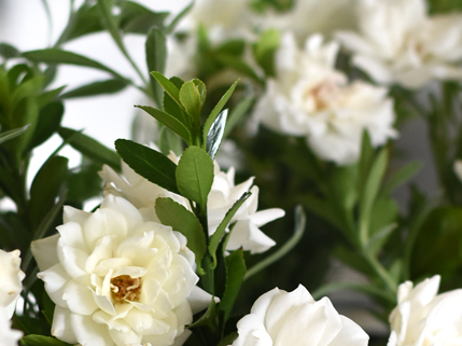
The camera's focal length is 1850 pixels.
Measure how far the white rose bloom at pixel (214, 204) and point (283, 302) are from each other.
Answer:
Approx. 4.6 cm.
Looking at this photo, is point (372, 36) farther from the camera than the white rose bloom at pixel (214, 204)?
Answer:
Yep.
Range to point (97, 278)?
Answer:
Approx. 56.8 cm.
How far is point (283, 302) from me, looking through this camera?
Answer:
Approx. 57.6 cm.
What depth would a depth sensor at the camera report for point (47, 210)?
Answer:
Approx. 66.3 cm.
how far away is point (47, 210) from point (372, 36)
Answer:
Approx. 18.6 cm.
